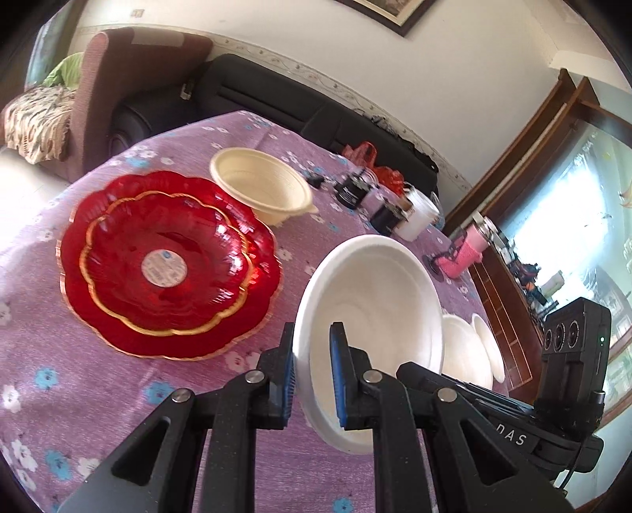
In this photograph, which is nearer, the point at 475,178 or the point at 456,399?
the point at 456,399

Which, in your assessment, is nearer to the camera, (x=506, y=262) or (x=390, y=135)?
(x=506, y=262)

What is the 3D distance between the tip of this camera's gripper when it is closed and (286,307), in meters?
0.132

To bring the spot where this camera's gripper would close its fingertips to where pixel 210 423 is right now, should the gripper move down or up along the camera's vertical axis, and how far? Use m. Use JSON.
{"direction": "down", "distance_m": 0.018}

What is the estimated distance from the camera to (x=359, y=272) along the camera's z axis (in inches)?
6.28

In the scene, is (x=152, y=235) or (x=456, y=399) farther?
(x=152, y=235)

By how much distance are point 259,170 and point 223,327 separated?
0.271m

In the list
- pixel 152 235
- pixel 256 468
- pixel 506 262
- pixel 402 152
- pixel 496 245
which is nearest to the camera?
pixel 256 468

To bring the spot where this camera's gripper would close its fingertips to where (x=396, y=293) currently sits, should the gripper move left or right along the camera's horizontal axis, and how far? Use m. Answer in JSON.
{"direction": "right", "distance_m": 0.061}

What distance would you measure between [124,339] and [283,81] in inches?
64.72

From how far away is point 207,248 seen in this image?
23.6cm

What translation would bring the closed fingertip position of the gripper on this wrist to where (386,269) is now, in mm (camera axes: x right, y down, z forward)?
(51, -32, 38)

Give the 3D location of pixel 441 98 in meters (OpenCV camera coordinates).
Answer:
(0.925, -1.236, 1.293)

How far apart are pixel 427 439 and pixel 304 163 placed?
1.900ft

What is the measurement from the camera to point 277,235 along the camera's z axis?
32.5cm

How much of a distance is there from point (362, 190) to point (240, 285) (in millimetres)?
365

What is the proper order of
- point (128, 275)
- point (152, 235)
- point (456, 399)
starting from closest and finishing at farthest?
1. point (456, 399)
2. point (128, 275)
3. point (152, 235)

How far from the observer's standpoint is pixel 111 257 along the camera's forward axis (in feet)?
0.528

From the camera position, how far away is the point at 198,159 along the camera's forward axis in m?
0.328

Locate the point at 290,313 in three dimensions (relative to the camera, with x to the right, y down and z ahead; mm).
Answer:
(-26, 50, 255)

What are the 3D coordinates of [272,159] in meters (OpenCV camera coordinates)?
(-0.068, -0.167, 0.352)

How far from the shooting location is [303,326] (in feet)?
0.334

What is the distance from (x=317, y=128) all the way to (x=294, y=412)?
1496 mm

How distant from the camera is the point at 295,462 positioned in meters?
0.151

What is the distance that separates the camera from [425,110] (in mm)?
1387

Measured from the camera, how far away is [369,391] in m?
0.074

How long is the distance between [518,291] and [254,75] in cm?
194.0
